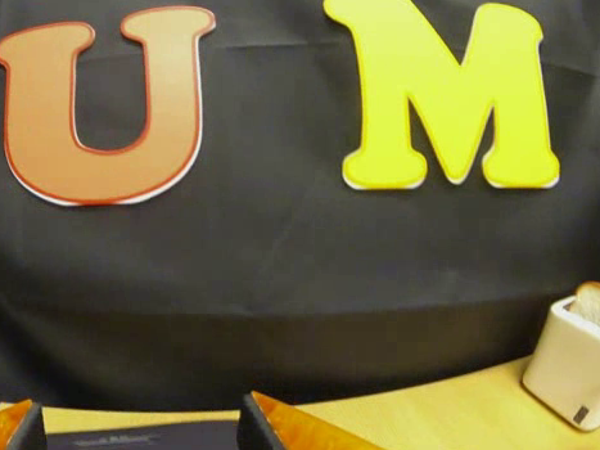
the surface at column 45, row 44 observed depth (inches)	16.1
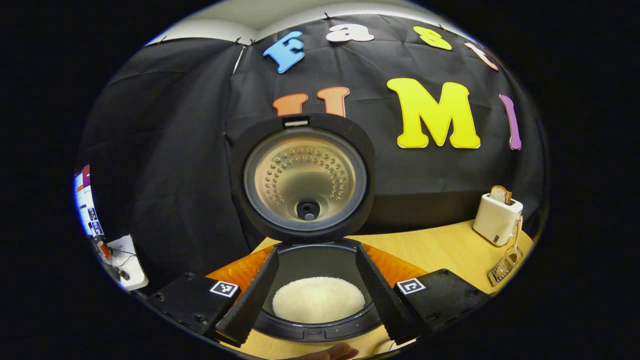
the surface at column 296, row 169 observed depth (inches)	8.7
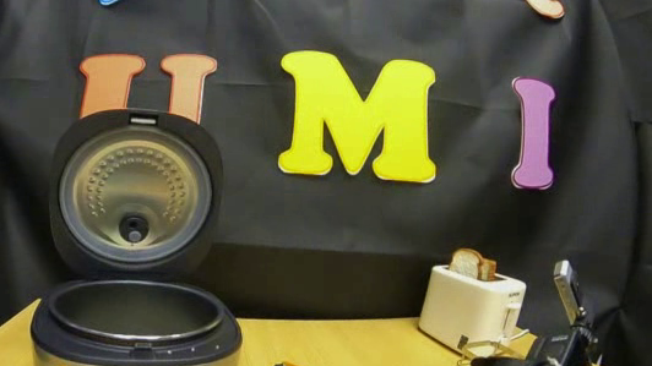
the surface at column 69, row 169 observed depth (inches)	14.3
